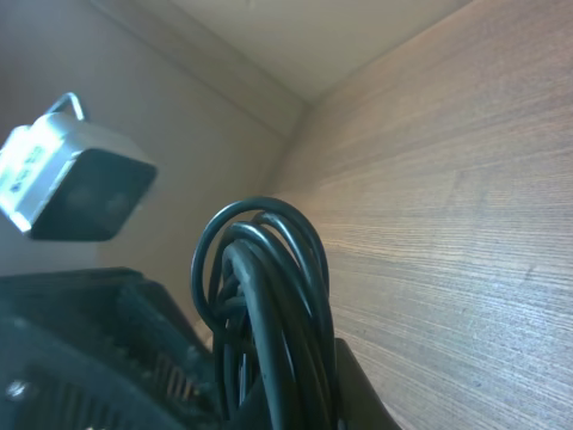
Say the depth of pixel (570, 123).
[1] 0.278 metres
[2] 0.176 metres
1
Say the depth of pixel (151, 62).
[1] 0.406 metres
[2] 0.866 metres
2
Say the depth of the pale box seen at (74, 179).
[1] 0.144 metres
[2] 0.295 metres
1
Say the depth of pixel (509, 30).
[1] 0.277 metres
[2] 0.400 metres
2
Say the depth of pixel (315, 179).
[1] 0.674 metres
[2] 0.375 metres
1
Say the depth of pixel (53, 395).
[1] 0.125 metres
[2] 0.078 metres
1
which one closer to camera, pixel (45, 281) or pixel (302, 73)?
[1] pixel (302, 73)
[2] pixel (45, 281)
2
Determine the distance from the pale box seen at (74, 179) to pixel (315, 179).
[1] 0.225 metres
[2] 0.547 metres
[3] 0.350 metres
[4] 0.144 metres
2
